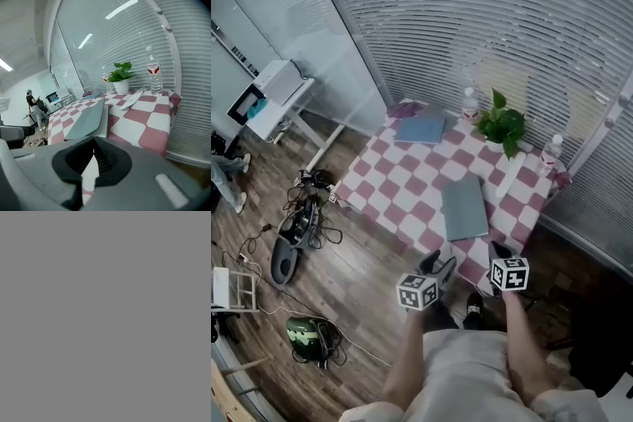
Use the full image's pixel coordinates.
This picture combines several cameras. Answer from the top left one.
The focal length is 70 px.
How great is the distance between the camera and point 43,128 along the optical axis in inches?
70.24

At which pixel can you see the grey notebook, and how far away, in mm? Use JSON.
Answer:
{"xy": [88, 116], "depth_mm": 258}

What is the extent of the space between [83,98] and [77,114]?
1.186 ft

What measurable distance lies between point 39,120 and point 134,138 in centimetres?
294.4

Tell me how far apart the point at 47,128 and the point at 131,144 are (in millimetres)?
2805

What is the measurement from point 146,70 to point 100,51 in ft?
1.37

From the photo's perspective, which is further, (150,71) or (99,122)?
(150,71)

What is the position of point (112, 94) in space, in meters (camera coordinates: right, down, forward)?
(0.060, -0.082, 0.511)

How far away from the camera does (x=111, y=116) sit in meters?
0.27

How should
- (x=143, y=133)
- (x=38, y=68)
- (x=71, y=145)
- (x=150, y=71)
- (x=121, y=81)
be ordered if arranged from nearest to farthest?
(x=71, y=145) → (x=143, y=133) → (x=150, y=71) → (x=121, y=81) → (x=38, y=68)

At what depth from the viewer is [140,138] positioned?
14.7cm

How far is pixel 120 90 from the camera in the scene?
43.5 cm

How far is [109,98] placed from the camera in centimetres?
47.2

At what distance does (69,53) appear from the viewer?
75.1cm

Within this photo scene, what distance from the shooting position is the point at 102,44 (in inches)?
16.98

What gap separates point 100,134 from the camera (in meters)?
0.17

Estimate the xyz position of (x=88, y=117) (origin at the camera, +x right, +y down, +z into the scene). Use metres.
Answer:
(-0.064, 0.047, 0.239)

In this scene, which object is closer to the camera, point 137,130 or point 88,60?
point 137,130
